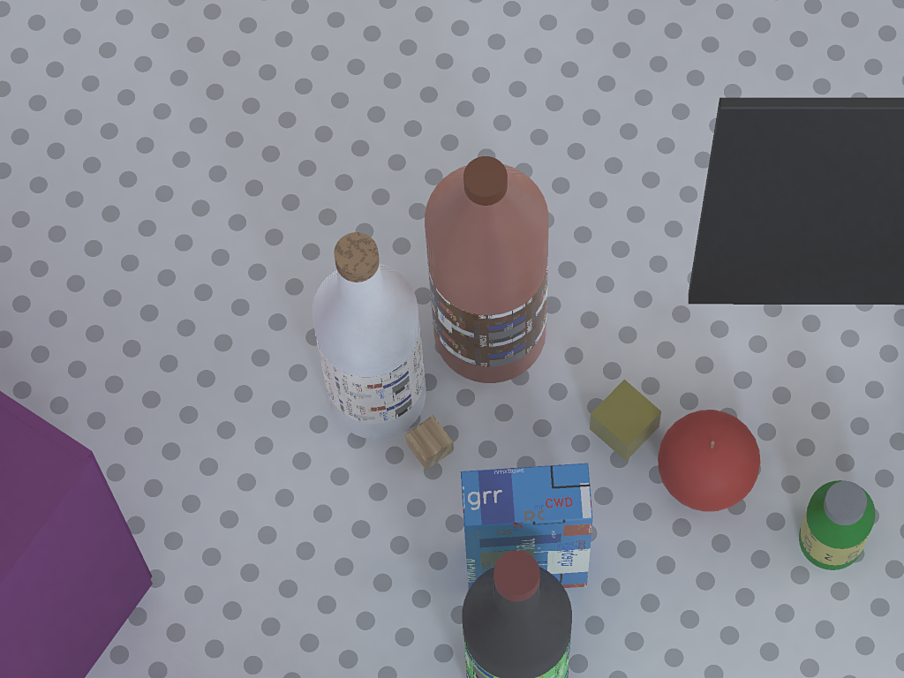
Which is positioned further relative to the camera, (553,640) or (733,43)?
(733,43)

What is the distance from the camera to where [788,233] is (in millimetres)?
1979

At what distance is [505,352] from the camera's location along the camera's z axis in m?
2.143

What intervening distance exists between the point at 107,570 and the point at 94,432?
19.7 cm

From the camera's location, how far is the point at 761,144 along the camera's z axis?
1.832m

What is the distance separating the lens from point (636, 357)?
221.1 cm

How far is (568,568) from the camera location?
209.5 cm

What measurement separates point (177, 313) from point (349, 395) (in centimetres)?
19.9

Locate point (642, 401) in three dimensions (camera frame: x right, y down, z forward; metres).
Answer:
(0.145, 0.047, 2.159)

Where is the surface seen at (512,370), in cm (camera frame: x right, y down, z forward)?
(4.7, 2.4, 218.8)

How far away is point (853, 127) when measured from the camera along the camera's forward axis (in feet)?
5.922

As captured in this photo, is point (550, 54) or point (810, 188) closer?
point (810, 188)

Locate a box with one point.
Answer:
[530,518]

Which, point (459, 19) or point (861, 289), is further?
point (459, 19)

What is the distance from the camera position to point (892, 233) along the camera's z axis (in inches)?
77.81

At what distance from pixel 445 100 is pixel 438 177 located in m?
0.068

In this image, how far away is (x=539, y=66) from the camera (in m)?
2.296

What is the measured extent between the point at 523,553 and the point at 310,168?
20.81 inches
